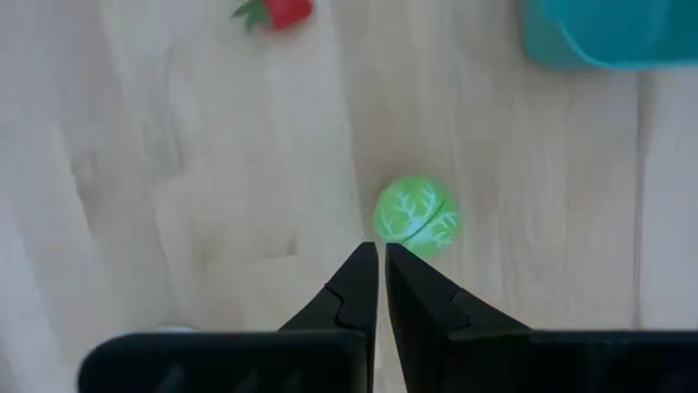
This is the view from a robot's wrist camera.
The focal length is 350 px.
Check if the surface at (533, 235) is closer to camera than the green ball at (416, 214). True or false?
false
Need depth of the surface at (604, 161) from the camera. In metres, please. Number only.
0.233
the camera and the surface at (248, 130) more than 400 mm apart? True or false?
false
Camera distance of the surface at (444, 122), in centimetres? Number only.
22.9
